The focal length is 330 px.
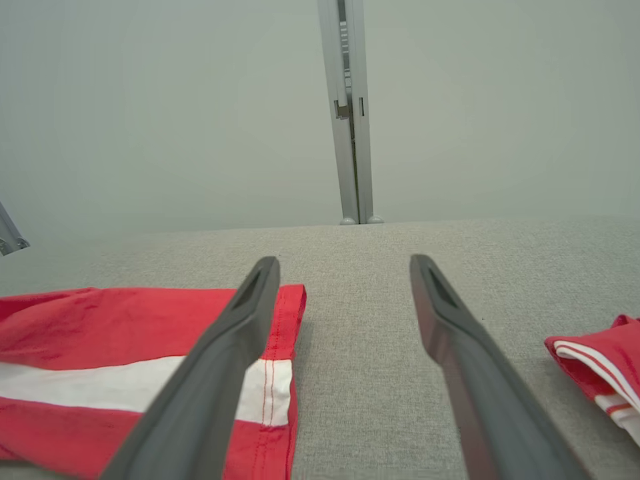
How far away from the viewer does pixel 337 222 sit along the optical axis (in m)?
0.787

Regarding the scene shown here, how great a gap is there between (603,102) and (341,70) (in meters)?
0.474

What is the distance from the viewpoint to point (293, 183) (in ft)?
2.477

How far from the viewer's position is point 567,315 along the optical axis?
26.0cm

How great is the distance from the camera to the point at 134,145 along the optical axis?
777 mm

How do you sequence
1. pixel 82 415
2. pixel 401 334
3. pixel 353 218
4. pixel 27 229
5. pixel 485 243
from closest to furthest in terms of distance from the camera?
pixel 82 415
pixel 401 334
pixel 485 243
pixel 353 218
pixel 27 229

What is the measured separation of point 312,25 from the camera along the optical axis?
0.594 metres

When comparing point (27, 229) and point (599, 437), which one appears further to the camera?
point (27, 229)

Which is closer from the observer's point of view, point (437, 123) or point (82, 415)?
point (82, 415)

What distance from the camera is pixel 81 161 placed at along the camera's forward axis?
32.35 inches

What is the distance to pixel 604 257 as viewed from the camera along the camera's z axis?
0.325 metres

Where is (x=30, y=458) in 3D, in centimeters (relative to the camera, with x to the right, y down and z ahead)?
(-18.5, 14.0, 20.9)

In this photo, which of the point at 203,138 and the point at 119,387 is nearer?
the point at 119,387

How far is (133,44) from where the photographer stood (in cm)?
66.4

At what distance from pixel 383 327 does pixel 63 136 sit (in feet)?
2.964

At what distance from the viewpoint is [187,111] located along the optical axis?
714mm

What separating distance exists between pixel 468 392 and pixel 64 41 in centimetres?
94.6

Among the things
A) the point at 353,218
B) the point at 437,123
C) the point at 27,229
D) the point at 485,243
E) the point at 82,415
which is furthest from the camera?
the point at 27,229

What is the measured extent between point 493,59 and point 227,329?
67.0 cm

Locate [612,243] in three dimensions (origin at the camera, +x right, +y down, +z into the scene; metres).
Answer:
(0.329, 0.004, 0.351)

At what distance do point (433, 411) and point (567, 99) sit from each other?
0.626 m

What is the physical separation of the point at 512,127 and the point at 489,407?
682mm

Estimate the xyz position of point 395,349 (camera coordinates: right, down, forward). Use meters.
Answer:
(0.059, 0.086, 0.256)
